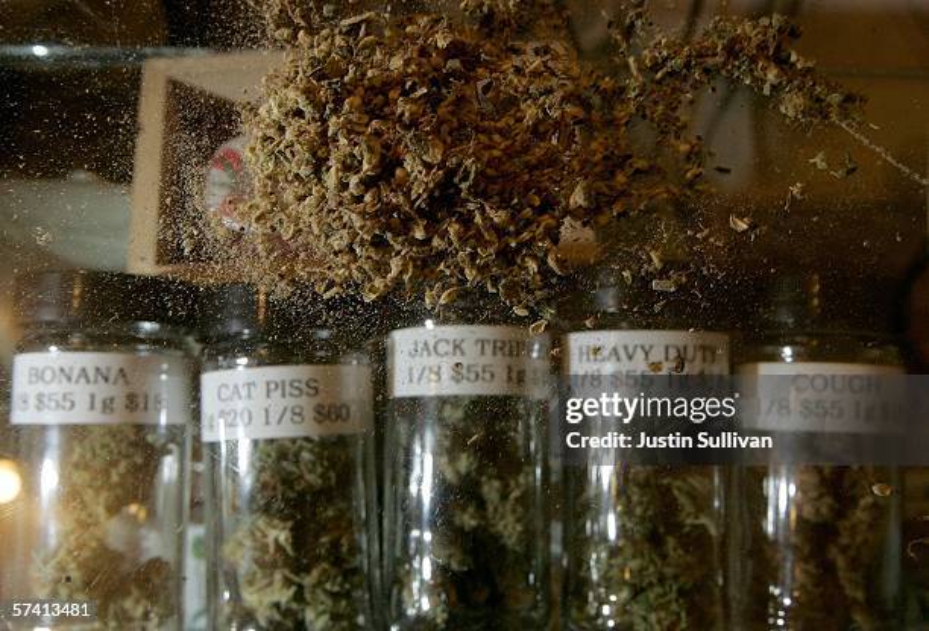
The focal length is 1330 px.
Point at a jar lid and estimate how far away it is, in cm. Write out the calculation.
Pixel: (280, 314)
Endpoints: (201, 310), (371, 319)
Size in pixels = sqrt((371 - 201)**2 + (319 - 310)**2) = 170 px
Real size ~ 7.6 cm
Distance from the camera = focal length * real size / size in pixels = 1330 * 7.6 / 170 = 59.5 cm
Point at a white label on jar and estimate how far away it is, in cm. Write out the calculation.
Pixel: (99, 389)
Endpoints: (12, 389), (190, 389)
Size in pixels = 190 - 12 = 178 px
Real size ~ 7.7 cm
Distance from the camera = focal length * real size / size in pixels = 1330 * 7.7 / 178 = 57.5 cm
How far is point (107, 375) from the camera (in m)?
0.576
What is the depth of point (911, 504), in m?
0.585
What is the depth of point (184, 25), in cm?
62.0
